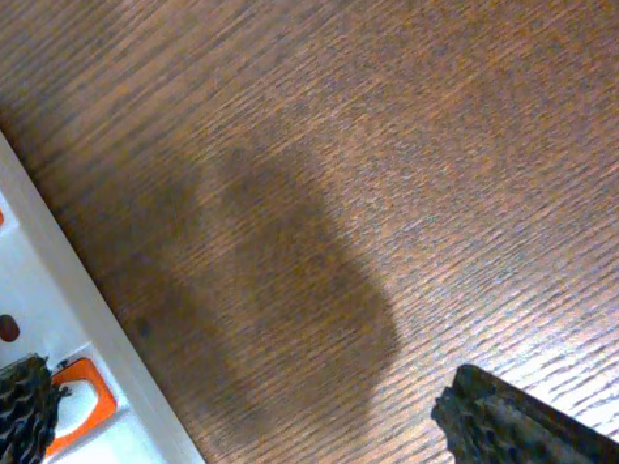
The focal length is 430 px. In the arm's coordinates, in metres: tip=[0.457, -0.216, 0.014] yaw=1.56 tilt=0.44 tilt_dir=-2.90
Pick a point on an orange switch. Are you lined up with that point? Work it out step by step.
Orange switch: pixel (88, 407)
Spot straight below the gripper: (261, 349)
Error right in the image ≈ -0.040 m
Error up in the image ≈ -0.009 m
Image right, in the arm's axes = (cos(yaw), sin(yaw)) = (cos(1.56), sin(1.56)) = (0.011, 1.000)
Image up, in the arm's axes = (-sin(yaw), cos(yaw)) = (-1.000, 0.011)
Move = error right * image right + error up * image up = -0.040 * (0.011, 1.000) + (-0.009) * (-1.000, 0.011) = (0.009, -0.040) m
New position = tip + move = (0.457, -0.216) + (0.009, -0.040) = (0.466, -0.256) m
Distance to move = sqrt(0.009^2 + (-0.040)^2) = 0.041 m
Lined up (within 0.02 m)? 0.041 >= 0.02, so no
